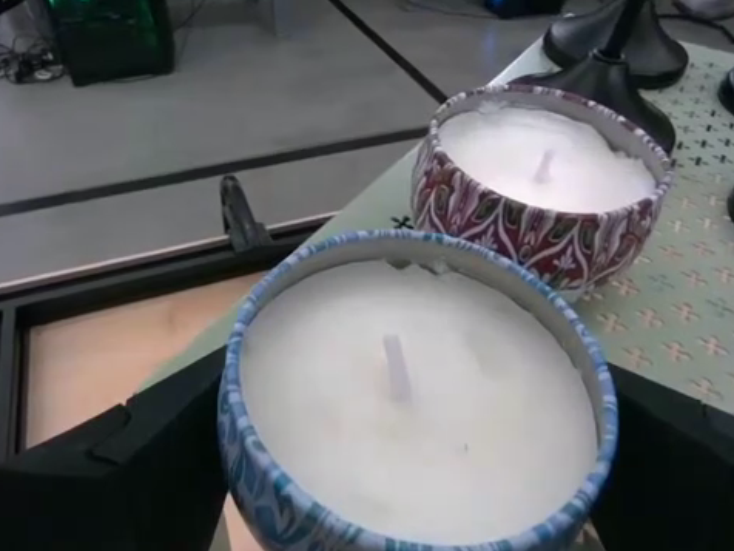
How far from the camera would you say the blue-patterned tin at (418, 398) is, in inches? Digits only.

3.4

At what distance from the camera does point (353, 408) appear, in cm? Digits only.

8.4

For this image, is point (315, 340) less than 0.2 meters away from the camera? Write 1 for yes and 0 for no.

1

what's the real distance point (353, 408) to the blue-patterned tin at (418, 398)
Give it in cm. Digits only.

1.1

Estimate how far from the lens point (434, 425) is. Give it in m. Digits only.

0.084

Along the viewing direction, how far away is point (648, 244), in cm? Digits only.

15.8

